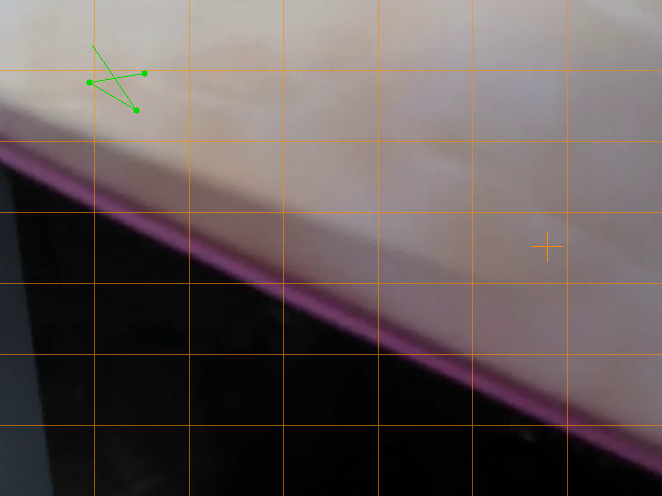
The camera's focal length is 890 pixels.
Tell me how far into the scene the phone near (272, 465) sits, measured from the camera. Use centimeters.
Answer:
10.5 cm
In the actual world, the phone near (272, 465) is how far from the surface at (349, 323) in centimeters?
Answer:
2.0 cm
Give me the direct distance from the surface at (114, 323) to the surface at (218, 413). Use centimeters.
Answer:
1.8 cm
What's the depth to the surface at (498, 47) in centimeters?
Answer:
9.6 cm
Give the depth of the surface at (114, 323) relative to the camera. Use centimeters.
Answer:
11.0 cm
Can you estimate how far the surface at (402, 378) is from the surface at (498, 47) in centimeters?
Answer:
3.9 cm
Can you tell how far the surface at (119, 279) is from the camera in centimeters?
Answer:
11.0 cm
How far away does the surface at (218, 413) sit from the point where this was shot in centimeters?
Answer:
10.7 cm
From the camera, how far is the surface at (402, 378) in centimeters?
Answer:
10.0 cm
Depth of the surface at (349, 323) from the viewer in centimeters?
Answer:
10.3 cm
